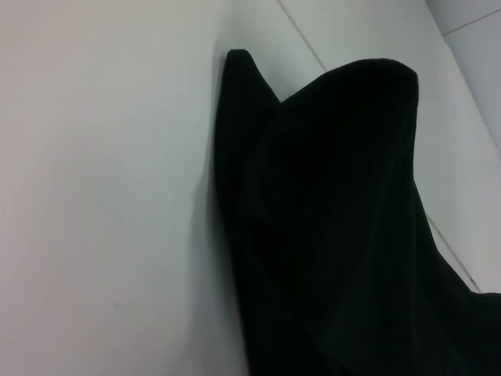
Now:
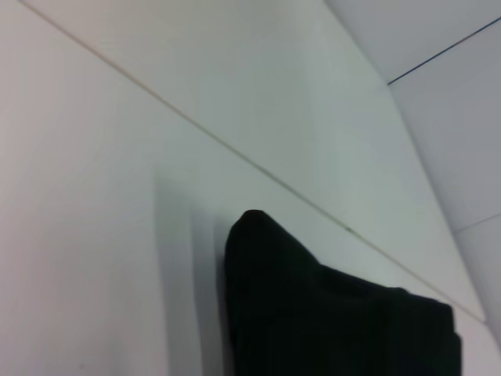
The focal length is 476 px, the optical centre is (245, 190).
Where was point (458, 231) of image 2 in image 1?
out of view
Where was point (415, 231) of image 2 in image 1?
out of view
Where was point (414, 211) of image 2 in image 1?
out of view
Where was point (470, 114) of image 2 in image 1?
out of view
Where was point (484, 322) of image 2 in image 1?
out of view
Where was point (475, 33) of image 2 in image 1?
out of view
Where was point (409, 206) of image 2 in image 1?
out of view
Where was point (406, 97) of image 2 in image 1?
out of view
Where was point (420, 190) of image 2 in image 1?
out of view
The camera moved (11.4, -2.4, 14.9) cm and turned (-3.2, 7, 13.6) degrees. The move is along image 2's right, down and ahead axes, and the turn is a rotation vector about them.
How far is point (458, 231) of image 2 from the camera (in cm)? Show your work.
In image 1: out of view, so can't triangulate
Depth ≈ 86.0 cm
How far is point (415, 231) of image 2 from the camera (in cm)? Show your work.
In image 1: out of view, so can't triangulate
Depth ≈ 66.8 cm
